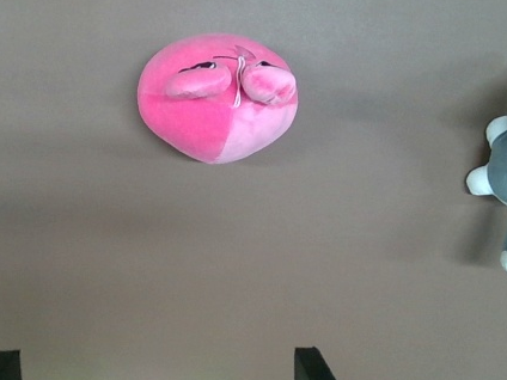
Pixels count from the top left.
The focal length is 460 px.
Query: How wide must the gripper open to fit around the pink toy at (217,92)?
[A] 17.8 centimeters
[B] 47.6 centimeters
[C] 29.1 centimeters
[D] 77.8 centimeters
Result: [A] 17.8 centimeters
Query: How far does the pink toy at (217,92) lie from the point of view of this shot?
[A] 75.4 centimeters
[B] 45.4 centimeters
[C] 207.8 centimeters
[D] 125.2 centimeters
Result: [B] 45.4 centimeters
